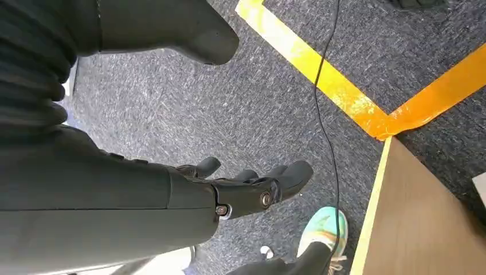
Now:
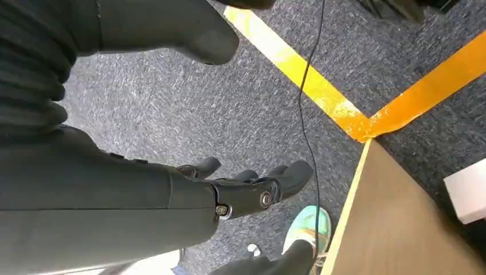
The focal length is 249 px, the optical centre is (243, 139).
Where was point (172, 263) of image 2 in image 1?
[184, 265]
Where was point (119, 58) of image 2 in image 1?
[130, 58]
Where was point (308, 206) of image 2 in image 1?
[324, 207]
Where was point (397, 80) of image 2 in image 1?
[420, 74]
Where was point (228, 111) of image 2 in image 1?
[240, 110]
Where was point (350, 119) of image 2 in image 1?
[368, 116]
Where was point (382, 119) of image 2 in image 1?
[403, 115]
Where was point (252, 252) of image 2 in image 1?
[265, 254]
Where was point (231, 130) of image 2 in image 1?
[243, 129]
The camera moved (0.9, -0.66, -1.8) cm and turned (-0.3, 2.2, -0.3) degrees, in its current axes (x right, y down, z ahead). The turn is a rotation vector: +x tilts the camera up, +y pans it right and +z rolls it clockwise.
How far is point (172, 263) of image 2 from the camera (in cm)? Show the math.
Same point in image 1: (184, 265)
Lens distortion: small
With the camera's turn undone = (184, 265) rotated by (0.3, -2.2, 0.3) degrees = (173, 264)
Shift in x = 173 - 172 = 1 px, too small to triangulate
Depth ≈ 121.5 cm
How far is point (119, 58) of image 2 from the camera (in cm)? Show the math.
Same point in image 1: (130, 58)
Lens distortion: small
With the camera's turn undone = (130, 58) rotated by (0.3, -2.2, 0.3) degrees = (118, 54)
Shift in y = 54 - 58 = -4 px, too small to triangulate
Depth ≈ 97.6 cm
